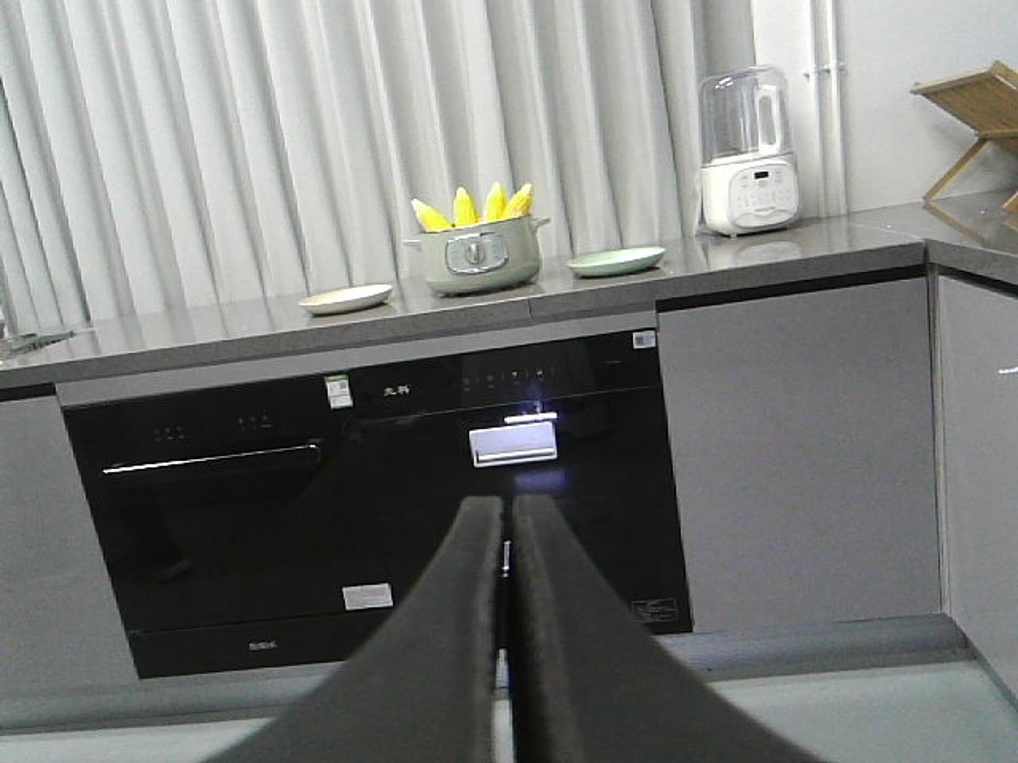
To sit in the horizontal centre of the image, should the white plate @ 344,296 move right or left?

Right.

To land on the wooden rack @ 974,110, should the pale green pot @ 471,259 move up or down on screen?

Up.

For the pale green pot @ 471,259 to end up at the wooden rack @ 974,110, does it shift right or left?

Right.

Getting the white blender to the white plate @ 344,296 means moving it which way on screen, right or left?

Left.

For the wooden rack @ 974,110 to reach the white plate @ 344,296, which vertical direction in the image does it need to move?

Down.

